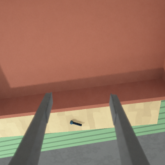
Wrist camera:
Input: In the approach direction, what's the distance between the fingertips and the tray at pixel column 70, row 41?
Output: Around 12.7 cm to go.
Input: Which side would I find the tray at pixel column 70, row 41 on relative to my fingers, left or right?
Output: Left, as far as I can tell.
